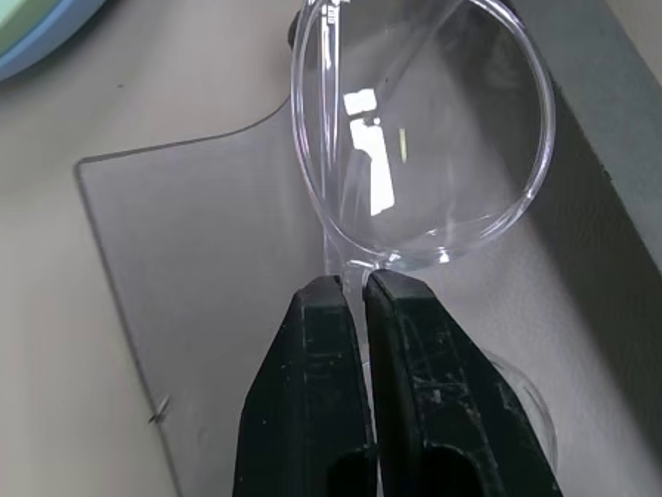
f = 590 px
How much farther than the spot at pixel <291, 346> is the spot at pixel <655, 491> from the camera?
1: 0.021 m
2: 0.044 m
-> 2: 0.044 m
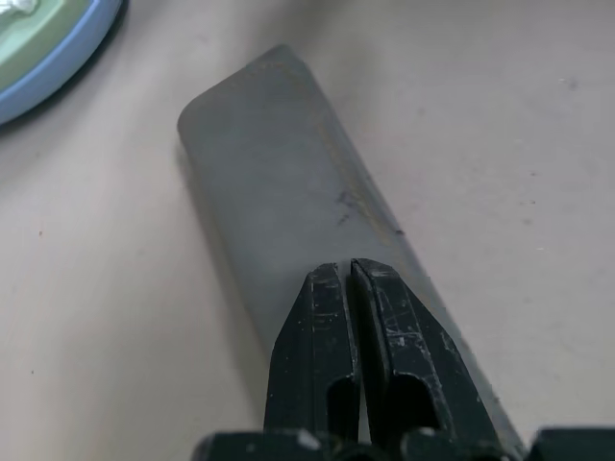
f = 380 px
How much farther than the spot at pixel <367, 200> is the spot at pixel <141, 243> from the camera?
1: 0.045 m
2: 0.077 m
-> 1: 0.045 m
